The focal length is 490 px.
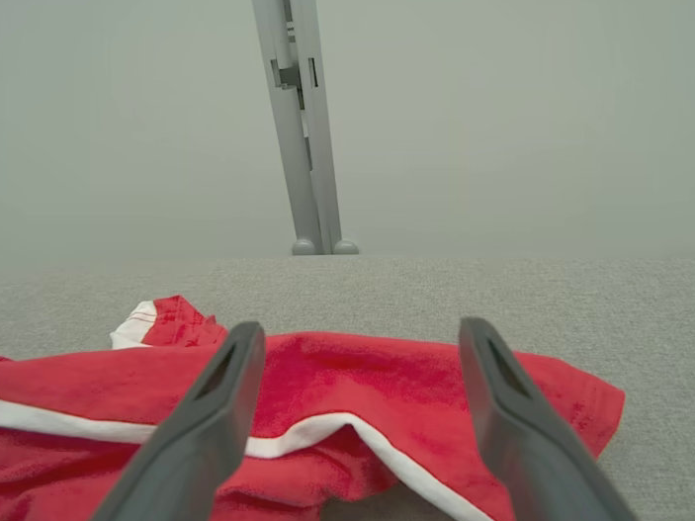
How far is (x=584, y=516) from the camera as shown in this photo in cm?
6.2

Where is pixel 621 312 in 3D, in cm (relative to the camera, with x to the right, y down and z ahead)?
(18.3, 3.5, 32.4)

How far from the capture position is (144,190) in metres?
0.781

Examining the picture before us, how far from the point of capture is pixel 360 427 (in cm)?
17.8

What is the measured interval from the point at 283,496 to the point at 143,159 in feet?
2.264

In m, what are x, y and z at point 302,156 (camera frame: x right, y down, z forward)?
(-0.064, -0.149, 0.722)

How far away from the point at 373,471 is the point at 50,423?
133 mm

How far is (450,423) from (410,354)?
3.2cm

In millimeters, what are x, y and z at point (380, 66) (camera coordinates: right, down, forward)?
(42, -244, 637)

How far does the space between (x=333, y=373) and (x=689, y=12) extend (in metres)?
0.620

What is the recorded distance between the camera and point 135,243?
0.829m

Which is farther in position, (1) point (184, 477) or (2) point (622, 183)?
(2) point (622, 183)

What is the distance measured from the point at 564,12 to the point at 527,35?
4.5 cm

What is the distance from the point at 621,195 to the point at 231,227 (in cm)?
56.9

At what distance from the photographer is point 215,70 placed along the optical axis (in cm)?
68.2

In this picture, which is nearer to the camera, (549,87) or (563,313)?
(563,313)

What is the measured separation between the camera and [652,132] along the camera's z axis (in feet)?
2.050

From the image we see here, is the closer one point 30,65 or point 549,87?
point 549,87

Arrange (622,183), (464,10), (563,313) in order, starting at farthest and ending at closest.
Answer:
(622,183) > (464,10) > (563,313)

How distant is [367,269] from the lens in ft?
1.371

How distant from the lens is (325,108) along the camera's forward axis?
2.209 feet

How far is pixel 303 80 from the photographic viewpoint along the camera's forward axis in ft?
2.181

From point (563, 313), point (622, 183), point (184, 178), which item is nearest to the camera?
point (563, 313)
